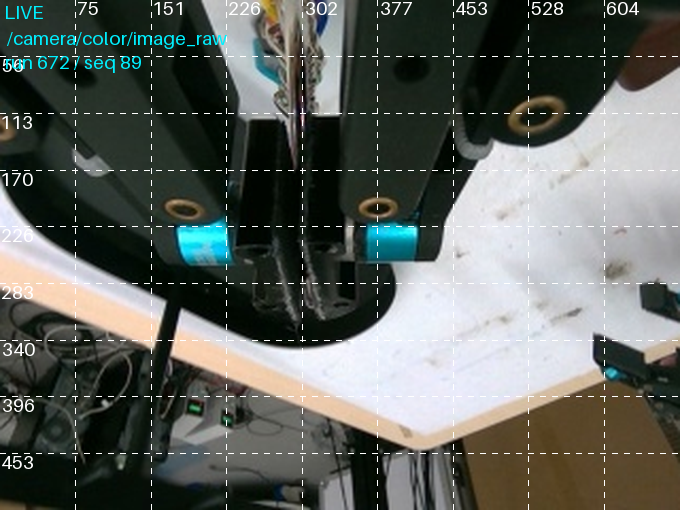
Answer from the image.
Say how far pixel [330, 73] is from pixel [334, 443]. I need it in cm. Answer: 221 cm.
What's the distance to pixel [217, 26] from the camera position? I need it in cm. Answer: 25 cm.
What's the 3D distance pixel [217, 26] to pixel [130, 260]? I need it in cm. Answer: 19 cm.
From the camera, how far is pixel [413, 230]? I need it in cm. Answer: 9 cm.
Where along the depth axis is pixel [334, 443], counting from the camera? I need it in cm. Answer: 223 cm.
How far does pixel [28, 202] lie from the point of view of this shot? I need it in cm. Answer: 30 cm.
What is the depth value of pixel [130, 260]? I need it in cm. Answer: 36 cm.
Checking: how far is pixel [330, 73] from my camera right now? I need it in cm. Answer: 27 cm.
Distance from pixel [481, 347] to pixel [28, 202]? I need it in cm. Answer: 43 cm.
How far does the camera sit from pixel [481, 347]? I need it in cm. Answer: 50 cm.
